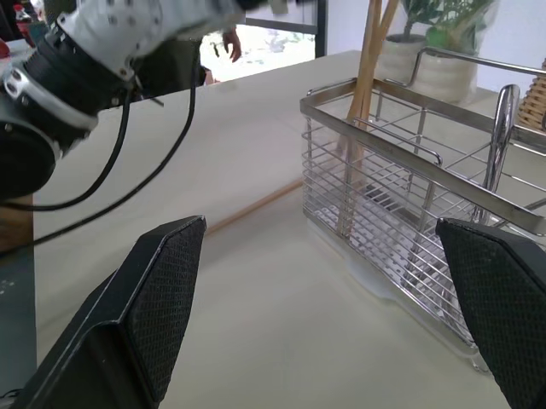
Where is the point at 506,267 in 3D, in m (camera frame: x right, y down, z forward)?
(0.050, 0.013, 0.071)

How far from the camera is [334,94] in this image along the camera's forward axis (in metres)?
0.29

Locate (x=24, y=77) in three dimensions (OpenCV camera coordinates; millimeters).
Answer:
(-164, -85, 224)

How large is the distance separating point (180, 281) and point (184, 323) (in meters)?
0.01

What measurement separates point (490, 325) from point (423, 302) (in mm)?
209

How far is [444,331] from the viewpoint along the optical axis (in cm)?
25.3

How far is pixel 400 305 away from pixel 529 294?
23.5cm

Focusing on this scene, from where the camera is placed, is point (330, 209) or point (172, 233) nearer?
point (172, 233)

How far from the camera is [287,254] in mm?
336

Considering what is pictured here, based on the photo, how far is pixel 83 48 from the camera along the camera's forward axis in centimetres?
22.4

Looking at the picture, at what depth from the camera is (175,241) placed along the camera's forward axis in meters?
0.08

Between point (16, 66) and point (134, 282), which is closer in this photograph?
point (134, 282)

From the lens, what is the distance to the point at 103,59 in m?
0.23

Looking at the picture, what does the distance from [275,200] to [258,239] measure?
0.07 meters

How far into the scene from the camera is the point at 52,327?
0.29 metres

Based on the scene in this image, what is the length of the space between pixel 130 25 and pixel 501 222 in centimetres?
25.7

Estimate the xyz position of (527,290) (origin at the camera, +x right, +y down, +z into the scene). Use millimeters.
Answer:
(50, 17, 65)

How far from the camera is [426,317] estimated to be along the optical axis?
0.27m

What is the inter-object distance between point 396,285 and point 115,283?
10.18 inches

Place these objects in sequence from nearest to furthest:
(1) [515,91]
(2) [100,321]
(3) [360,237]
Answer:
(2) [100,321]
(1) [515,91]
(3) [360,237]

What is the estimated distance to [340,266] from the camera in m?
0.32

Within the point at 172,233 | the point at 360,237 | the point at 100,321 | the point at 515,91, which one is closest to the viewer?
the point at 100,321

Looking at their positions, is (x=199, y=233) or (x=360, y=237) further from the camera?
(x=360, y=237)
